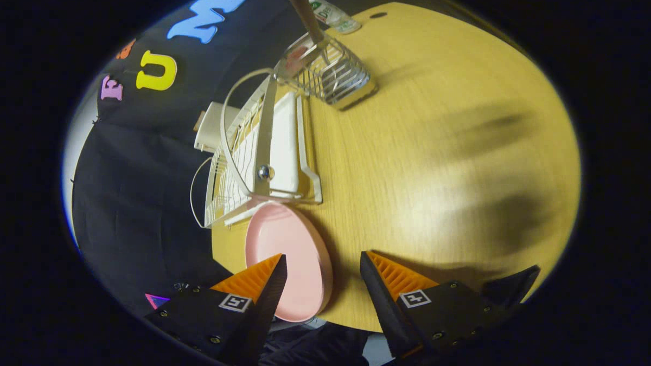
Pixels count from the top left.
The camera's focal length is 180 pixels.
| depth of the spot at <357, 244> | 16.7 centimetres. |
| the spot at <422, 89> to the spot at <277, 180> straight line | 26.1 centimetres. |
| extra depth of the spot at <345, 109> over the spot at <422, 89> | 7.7 centimetres. |
